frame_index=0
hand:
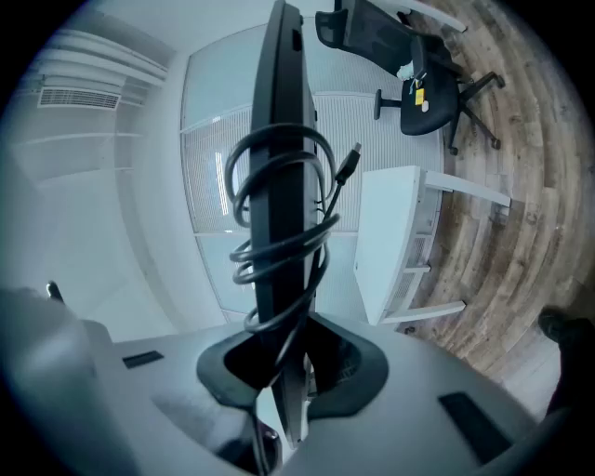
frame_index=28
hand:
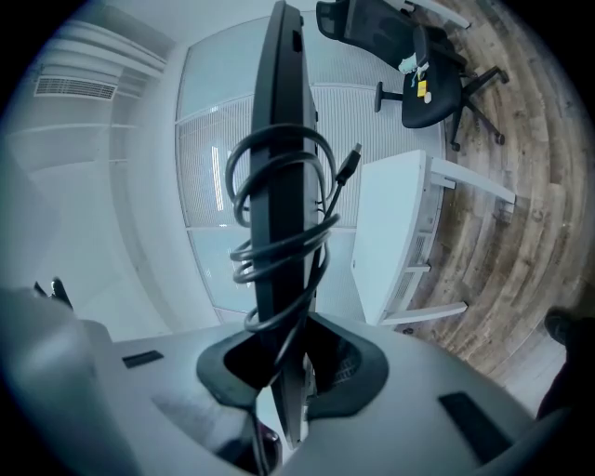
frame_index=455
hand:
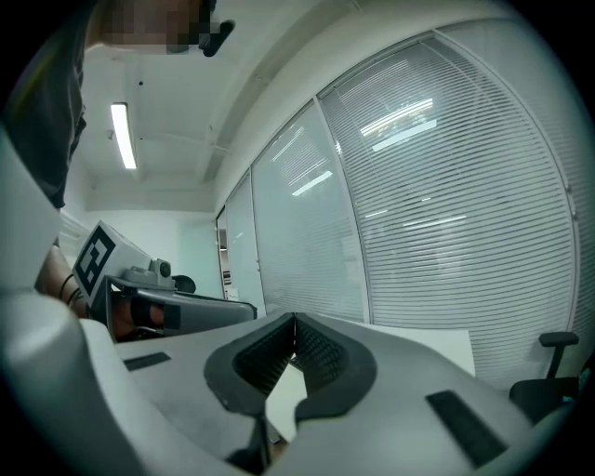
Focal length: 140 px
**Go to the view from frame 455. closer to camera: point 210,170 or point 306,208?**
point 306,208

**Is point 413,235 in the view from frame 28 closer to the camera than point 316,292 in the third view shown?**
yes

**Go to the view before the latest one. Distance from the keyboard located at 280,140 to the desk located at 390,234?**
57.1 centimetres

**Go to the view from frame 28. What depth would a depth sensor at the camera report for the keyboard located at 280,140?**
5.8 centimetres

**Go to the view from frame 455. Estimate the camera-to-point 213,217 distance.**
291.5 centimetres

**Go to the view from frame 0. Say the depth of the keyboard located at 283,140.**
5.9 centimetres

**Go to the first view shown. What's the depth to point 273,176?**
6.1 centimetres

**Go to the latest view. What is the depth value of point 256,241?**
141.9 centimetres

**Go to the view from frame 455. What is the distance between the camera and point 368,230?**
62.4 centimetres

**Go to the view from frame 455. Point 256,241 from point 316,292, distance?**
84.7 centimetres

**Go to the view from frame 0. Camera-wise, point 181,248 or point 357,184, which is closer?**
point 357,184

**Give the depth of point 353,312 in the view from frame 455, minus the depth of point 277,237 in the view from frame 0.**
61.4 centimetres

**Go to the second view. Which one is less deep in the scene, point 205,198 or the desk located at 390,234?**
the desk located at 390,234

